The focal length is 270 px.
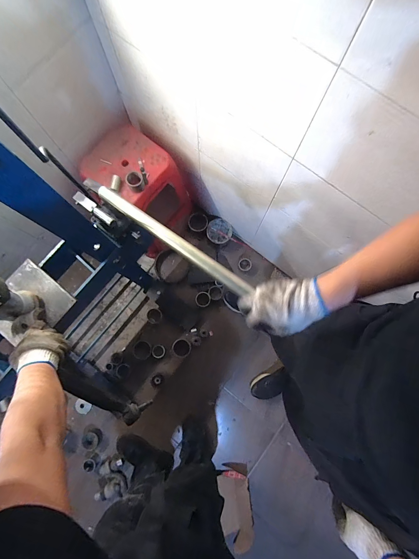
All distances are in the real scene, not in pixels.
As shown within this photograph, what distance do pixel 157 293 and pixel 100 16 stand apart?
951mm

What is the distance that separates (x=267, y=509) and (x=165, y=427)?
1.849 feet

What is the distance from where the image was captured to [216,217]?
127.1 cm

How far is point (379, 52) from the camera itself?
0.381 meters

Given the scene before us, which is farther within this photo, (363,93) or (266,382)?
(266,382)

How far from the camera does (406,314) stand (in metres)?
0.381

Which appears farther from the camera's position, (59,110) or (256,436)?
(256,436)

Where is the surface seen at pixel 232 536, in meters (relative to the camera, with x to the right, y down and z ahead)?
(0.095, 1.053, 1.092)

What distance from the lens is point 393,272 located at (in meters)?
0.394

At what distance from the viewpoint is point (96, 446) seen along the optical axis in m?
1.158

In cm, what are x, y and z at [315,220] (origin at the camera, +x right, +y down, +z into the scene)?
(32.2, -17.8, 81.0)

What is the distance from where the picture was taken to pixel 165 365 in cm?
125.2

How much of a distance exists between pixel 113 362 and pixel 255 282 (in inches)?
29.85

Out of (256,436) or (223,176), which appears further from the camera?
(256,436)

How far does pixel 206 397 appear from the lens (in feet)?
4.064

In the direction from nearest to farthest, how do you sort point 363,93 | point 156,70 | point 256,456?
point 363,93 → point 156,70 → point 256,456

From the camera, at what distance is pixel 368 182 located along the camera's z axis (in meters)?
0.554

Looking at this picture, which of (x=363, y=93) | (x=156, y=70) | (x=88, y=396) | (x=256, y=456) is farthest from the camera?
(x=256, y=456)

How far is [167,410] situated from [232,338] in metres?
0.446

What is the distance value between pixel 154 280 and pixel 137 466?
0.808 metres

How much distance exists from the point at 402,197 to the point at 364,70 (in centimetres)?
25.2

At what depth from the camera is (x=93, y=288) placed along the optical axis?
4.119 feet

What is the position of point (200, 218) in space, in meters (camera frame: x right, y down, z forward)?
(-0.042, -0.292, 1.281)
